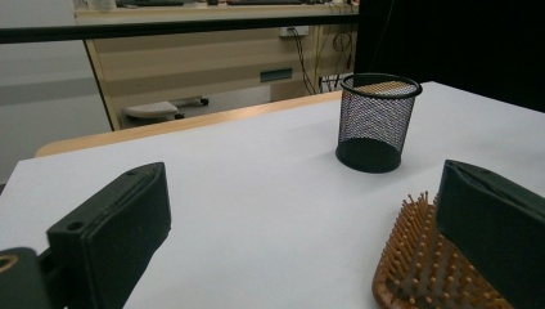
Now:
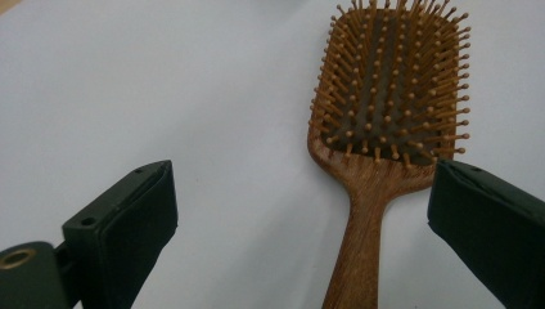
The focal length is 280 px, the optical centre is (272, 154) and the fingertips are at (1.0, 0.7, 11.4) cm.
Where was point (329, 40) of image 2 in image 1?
[401, 213]
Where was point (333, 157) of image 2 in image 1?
[395, 304]
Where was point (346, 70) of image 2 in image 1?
[415, 232]
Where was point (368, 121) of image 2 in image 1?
[432, 276]
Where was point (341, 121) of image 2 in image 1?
[407, 272]
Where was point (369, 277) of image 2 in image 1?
out of view
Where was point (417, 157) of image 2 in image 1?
out of view
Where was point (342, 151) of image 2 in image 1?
[404, 300]
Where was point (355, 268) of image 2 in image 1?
out of view
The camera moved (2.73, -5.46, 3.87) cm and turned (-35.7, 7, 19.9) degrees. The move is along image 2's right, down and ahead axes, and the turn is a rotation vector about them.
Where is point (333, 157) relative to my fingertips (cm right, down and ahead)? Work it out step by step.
Same point in image 1: (395, 304)
Lens distortion: small
Without the rotation = (395, 304) rotated by (35.7, -7, -19.9) degrees = (358, 79)
Shift in y = 79 - 157 = -78 px
Pixels from centre = 79 - 154 = -75 px
Depth = (focal length · move down - pixels from centre · move ahead) / shift = (280 · (-5.46) - (-75) · 3.87) / (-78) = (-1528.8 - (-290.25)) / (-78) = -1238.55 / (-78) = 15.9 cm
Right of the camera = (x - centre x) · depth / focal length = (333 - 272) · 15.9 / 280 = 3.5 cm
Down from the camera = (y - centre y) · depth / focal length = (157 - 154) · 15.9 / 280 = 0.2 cm
Offset = (right, down, depth) - fingertips = (3.5, 0.2, 15.9) - (1.0, 0.7, 11.4) = (2.5, -0.5, 4.5) cm
Would the fingertips close on that exact spot? no
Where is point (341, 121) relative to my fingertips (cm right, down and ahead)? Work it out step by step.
Same point in image 1: (407, 272)
Lens distortion: small
Without the rotation = (407, 272) rotated by (35.7, -7, -19.9) degrees = (366, 48)
Shift in y = 48 - 121 = -73 px
Pixels from centre = 48 - 154 = -106 px
Depth = (focal length · move down - pixels from centre · move ahead) / shift = (280 · (-5.46) - (-106) · 3.87) / (-73) = (-1528.8 - (-410.22)) / (-73) = -1118.58 / (-73) = 15.3 cm
Right of the camera = (x - centre x) · depth / focal length = (341 - 272) · 15.3 / 280 = 3.8 cm
Down from the camera = (y - centre y) · depth / focal length = (121 - 154) · 15.3 / 280 = -1.8 cm
Offset = (right, down, depth) - fingertips = (3.8, -1.8, 15.3) - (1.0, 0.7, 11.4) = (2.8, -2.5, 3.9) cm
Would the fingertips close on that exact spot? no
